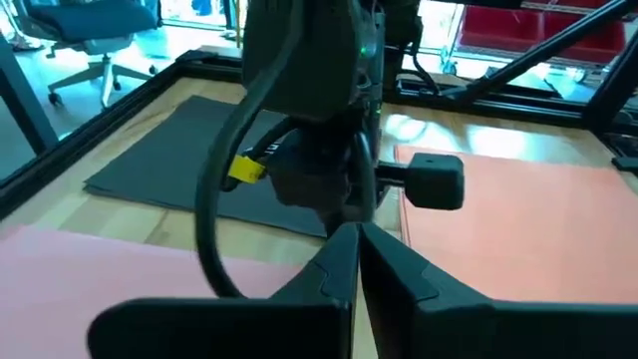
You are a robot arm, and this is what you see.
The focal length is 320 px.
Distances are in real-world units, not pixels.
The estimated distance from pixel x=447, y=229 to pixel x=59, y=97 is 223.8 cm.
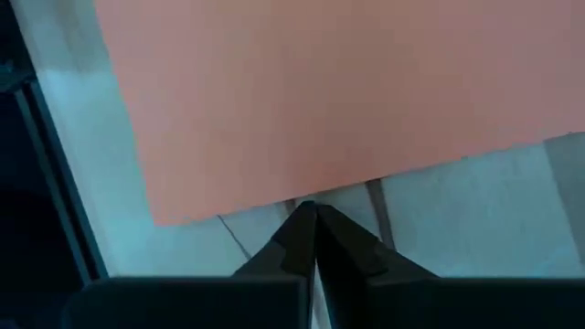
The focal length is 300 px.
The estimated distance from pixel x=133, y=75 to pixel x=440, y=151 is 12.1 cm.
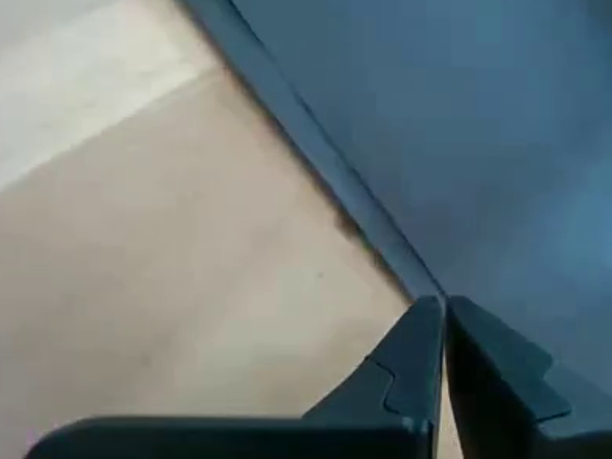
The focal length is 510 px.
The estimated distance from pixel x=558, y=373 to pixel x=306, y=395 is 5.7 cm.
